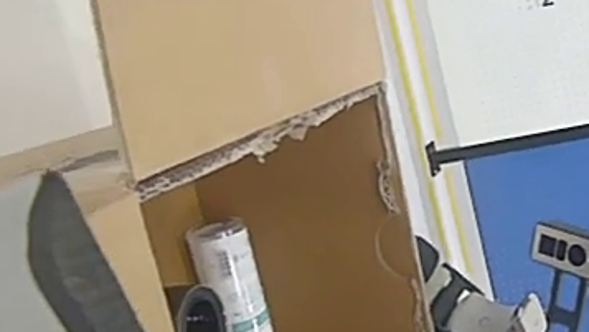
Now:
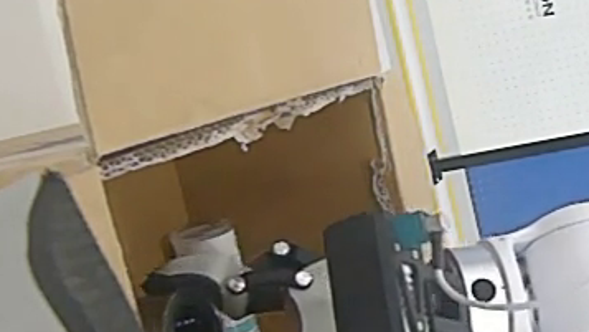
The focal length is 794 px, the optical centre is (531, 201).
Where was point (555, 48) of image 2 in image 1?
[554, 39]
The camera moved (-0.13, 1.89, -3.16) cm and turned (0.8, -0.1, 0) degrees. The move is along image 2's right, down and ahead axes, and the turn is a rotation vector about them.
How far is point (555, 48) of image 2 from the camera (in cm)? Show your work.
Match in image 1: (554, 39)
Lens distortion: small
Corrected for the turn = (554, 39) rotated by (-0.8, 0.1, 0) degrees = (555, 51)
Disparity in y = 51 − 48 = 3 px, too small to triangulate
Depth by eye ≈ 318.1 cm
